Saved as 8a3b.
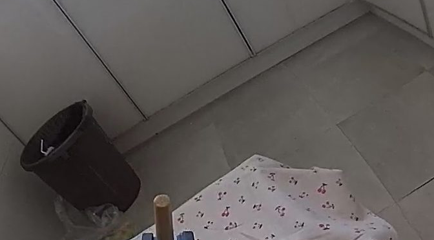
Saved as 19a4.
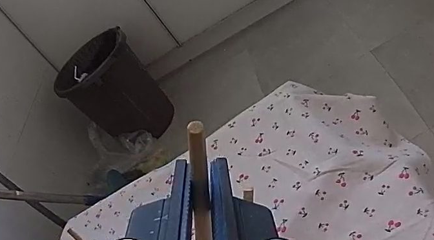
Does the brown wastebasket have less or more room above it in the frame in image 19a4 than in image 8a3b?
less
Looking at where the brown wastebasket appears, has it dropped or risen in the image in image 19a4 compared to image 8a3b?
risen
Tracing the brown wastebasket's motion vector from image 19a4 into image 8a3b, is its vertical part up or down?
down
